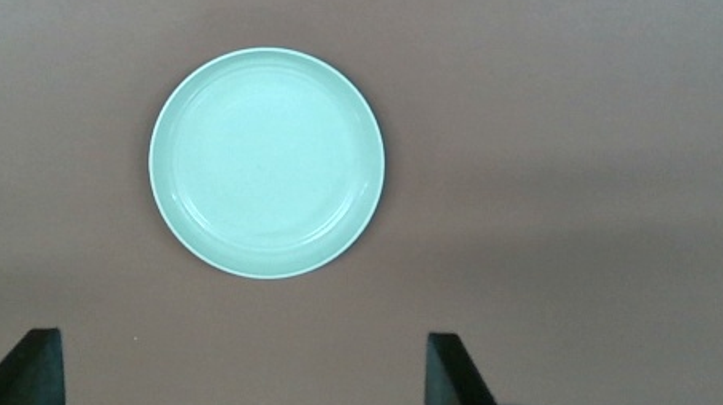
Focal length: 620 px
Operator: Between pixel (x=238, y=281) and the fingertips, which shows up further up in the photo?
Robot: pixel (x=238, y=281)
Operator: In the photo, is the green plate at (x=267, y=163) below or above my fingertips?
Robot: above
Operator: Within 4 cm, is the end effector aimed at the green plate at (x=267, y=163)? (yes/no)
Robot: yes
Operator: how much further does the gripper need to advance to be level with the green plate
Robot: 37.8 cm
